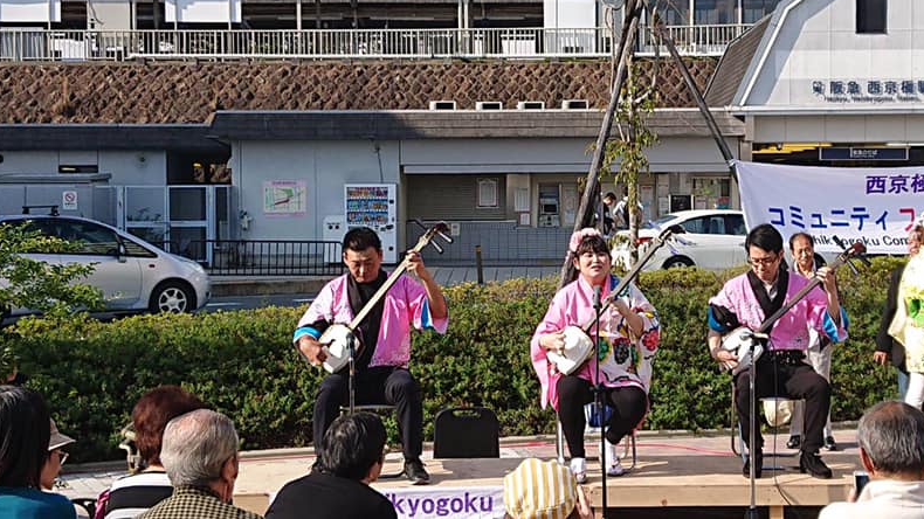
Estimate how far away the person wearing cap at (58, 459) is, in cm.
398.5
